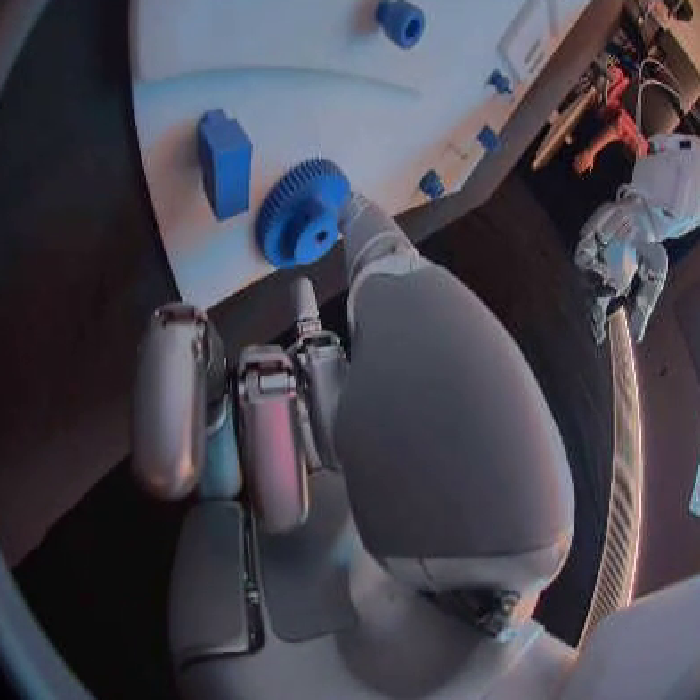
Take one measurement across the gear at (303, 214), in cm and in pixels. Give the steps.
Real span ≈ 5.8 cm
Edge pixels: (271, 264), (336, 166)
Span in the image = sqrt((336 - 271)^2 + (264 - 166)^2) = 118 px
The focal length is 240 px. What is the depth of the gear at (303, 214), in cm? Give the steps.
Distance = focal length * real span / span in the image = 240 * 5.8 / 118 = 11.8 cm
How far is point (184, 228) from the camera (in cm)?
8.7
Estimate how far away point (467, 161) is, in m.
0.287
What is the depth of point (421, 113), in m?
0.145
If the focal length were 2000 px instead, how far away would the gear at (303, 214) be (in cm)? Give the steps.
Distance = focal length * real span / span in the image = 2000 * 5.8 / 118 = 98.3 cm
